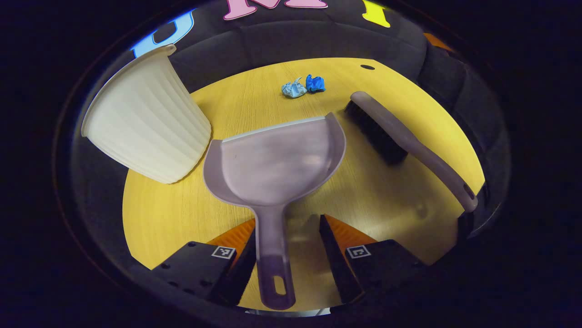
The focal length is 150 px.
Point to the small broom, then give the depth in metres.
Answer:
[400, 136], 0.139 metres

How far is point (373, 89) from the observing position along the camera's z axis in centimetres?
28.5

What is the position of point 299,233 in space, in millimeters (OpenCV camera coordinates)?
(11, 93, 160)

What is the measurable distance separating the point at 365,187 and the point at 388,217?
0.194 feet

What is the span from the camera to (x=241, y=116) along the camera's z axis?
0.945ft

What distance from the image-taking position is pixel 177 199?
8.36 inches

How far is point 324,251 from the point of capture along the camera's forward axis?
0.14 metres

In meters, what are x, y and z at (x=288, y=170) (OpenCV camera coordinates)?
(-0.003, 0.006, 0.195)

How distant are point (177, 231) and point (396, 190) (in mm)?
371

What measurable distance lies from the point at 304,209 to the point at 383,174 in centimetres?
12.6

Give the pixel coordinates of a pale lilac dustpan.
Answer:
(277,164)

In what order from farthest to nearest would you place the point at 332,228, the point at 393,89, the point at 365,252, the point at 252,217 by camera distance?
1. the point at 393,89
2. the point at 252,217
3. the point at 332,228
4. the point at 365,252

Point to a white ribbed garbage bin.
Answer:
[145, 123]

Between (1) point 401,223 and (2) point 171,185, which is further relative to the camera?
(2) point 171,185

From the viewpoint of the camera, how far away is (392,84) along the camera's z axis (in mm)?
301

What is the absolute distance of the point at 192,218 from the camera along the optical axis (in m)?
0.19

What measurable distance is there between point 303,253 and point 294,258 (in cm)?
1.5

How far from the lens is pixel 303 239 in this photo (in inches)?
6.11

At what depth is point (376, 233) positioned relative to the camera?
0.467ft

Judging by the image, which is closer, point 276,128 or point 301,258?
point 301,258

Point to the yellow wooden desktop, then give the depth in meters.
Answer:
(182, 214), 0.196 meters
